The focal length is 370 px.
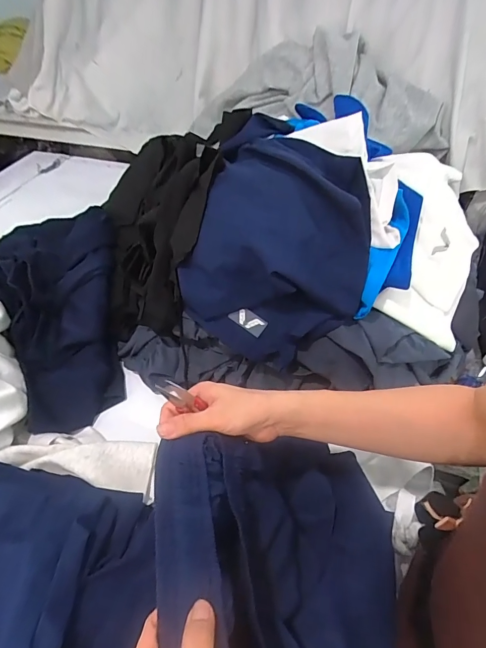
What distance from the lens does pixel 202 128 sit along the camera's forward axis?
102.5 cm

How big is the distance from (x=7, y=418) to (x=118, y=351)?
0.206 metres

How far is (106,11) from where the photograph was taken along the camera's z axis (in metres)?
1.037

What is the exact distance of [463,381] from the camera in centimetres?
88.6

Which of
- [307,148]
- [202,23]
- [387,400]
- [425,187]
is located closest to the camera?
[387,400]

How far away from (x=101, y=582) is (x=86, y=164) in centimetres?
119.6

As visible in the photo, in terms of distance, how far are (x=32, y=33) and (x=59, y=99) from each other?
22.7 centimetres

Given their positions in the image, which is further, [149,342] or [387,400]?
[149,342]

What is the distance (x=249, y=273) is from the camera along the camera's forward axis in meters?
0.460

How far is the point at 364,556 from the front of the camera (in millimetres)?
420

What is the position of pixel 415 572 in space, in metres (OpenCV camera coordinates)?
(0.184, 0.265, 0.369)

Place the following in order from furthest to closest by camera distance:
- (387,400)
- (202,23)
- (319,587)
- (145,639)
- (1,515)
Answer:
(202,23)
(1,515)
(319,587)
(387,400)
(145,639)

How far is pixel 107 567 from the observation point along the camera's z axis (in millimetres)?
409

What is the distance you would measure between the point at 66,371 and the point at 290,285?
0.408 meters

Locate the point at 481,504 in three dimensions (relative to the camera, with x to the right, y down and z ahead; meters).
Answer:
(0.165, 0.125, 0.237)

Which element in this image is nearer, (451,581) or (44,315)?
(451,581)

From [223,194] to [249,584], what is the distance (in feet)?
1.461

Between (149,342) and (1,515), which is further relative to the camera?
(149,342)

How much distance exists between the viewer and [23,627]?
362 millimetres

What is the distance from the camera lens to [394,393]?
36.1 cm

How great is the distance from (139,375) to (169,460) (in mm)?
342

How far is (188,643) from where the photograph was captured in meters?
0.225

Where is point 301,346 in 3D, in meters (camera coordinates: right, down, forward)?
(0.084, 0.033, 0.509)
